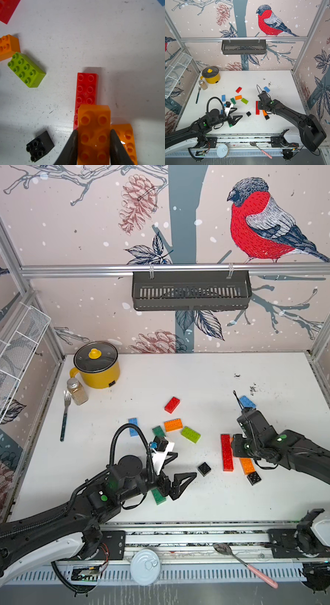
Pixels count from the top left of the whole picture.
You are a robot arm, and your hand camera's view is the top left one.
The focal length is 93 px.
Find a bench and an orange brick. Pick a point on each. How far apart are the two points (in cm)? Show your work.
Bench: pixel (162, 71), depth ≈ 14.2 cm
Orange brick: pixel (94, 114), depth ≈ 9.0 cm
Difference across the image ≈ 11.4 cm
Depth difference = 14.2 - 9.0 = 5.2 cm
Distance = √(difference across the image² + depth difference²) = √(11.4² + 5.2²) = 12.5 cm
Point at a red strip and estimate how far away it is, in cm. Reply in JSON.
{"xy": [86, 88], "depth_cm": 14.5}
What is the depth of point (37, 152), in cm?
15.5
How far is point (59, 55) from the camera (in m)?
0.177
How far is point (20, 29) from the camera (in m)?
0.197
